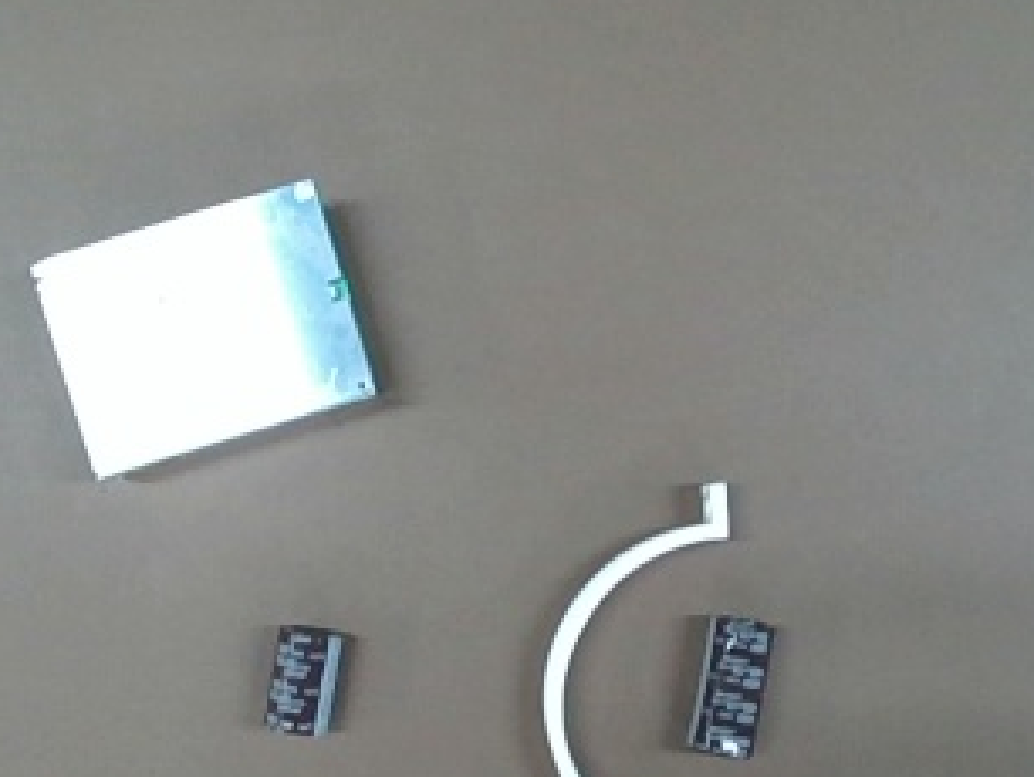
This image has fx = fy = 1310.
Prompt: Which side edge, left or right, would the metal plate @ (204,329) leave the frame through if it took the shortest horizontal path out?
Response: Left

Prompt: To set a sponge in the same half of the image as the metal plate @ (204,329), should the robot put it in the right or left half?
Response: Left

